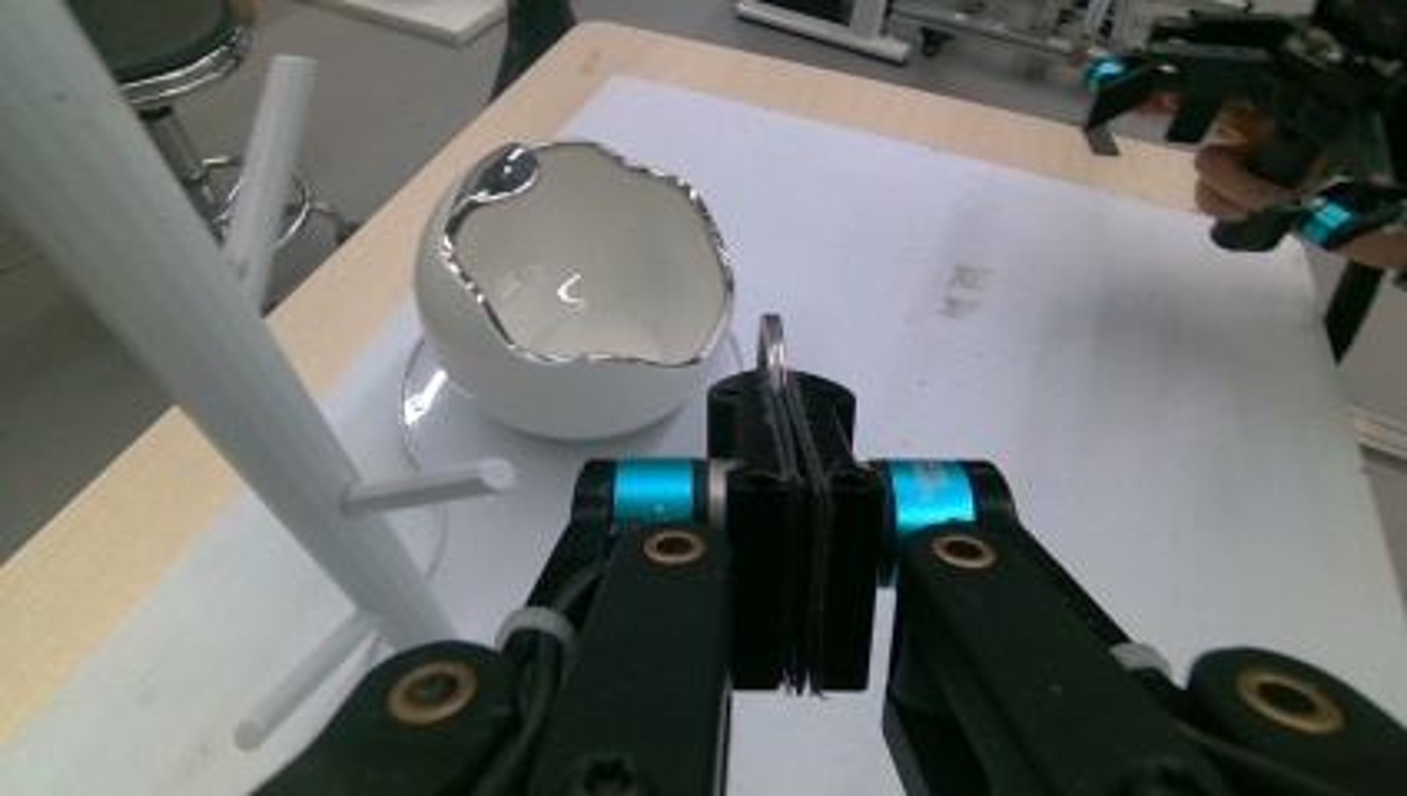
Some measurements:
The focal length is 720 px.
Query: Determine whether the white bowl at (572,273) is narrower than 0.06 m.
Result: no
Query: Along the viewing direction, how far away is the white bowl at (572,273)? Tell me briefly.
Result: Looks like 0.347 m.
